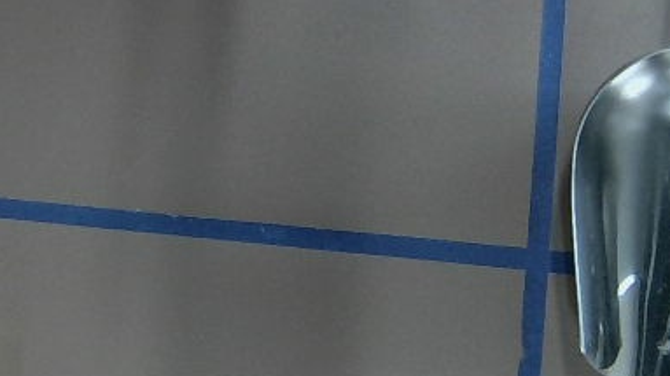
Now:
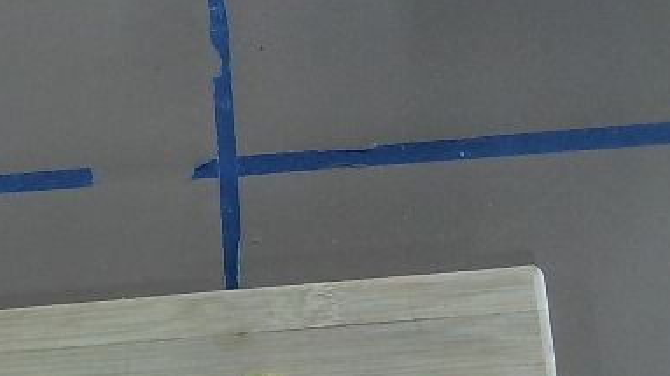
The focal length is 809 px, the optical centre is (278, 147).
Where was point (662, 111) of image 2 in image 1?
[114, 198]
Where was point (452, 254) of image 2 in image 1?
out of view
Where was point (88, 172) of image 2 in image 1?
out of view
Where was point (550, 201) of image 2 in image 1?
[6, 264]
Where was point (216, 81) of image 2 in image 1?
out of view
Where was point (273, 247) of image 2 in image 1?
out of view
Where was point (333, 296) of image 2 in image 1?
out of view
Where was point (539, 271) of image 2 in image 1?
out of view
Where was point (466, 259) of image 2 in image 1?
out of view
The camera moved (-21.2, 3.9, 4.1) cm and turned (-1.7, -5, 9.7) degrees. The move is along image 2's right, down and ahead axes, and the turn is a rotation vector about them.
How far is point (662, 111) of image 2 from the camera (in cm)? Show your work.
Match in image 1: (114, 198)
Lens distortion: small
With the camera's turn undone = (114, 198) rotated by (1.7, 5, -9.7) degrees = (195, 194)
Disparity in x = 195 - 662 = -467 px
Pixels from centre = 195 - 278 = -83 px
Depth = (focal length * move right - pixels from centre * move ahead) / disparity = (809 * (-21.2) - (-83) * 4.1) / (-467) = (-17150.8 - (-340.3)) / (-467) = -16810.5 / (-467) = 36.0 cm
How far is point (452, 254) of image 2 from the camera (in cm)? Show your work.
Match in image 1: out of view, so can't triangulate
Depth by eye ≈ 37.6 cm
